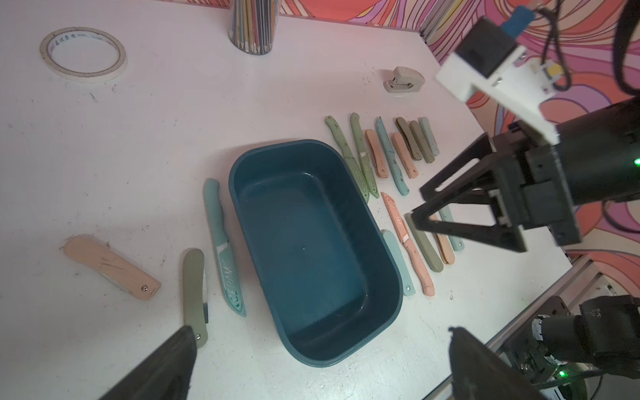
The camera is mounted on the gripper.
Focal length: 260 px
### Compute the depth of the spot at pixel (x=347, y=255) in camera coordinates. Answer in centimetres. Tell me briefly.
In camera coordinates, the spot at pixel (x=347, y=255) has a depth of 36.6 cm.

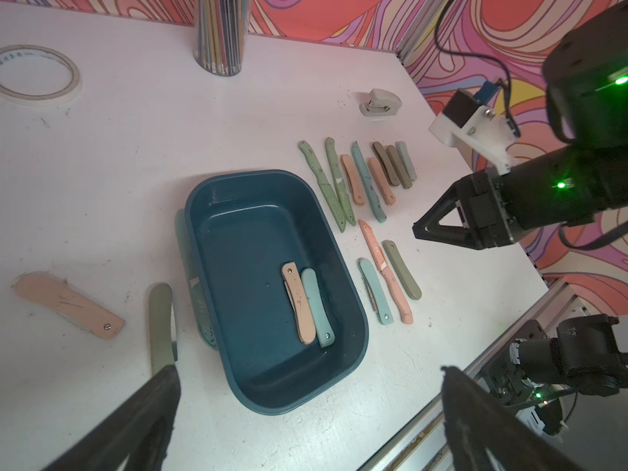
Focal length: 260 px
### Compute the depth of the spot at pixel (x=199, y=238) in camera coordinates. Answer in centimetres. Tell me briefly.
In camera coordinates, the spot at pixel (x=199, y=238) has a depth of 32.5 cm.

